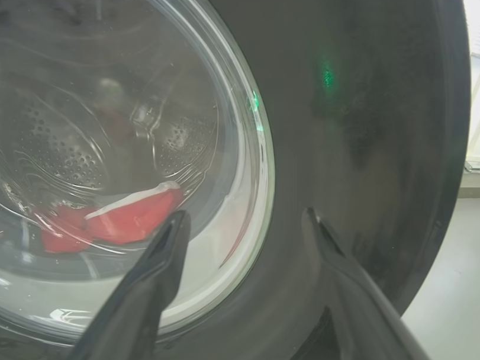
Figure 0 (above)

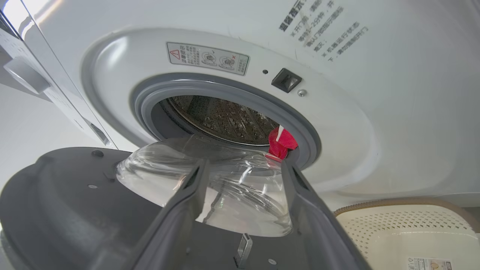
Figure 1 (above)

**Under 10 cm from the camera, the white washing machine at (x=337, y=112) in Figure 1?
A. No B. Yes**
A. No

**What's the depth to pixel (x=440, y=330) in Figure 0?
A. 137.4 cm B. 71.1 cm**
B. 71.1 cm

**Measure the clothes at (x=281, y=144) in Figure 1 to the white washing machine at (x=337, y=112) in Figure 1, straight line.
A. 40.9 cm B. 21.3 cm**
B. 21.3 cm

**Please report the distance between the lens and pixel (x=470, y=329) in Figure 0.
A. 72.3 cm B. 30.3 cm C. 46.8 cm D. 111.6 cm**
A. 72.3 cm

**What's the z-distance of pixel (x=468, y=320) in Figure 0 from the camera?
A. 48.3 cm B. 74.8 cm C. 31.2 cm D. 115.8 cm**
B. 74.8 cm

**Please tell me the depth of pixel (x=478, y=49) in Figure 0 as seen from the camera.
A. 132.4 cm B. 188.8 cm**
A. 132.4 cm

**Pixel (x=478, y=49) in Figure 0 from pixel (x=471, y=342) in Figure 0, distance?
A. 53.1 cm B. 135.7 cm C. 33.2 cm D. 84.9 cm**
B. 135.7 cm

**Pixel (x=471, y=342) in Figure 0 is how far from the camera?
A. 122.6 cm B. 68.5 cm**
B. 68.5 cm

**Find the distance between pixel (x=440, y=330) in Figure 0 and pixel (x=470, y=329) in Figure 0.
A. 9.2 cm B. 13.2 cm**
A. 9.2 cm

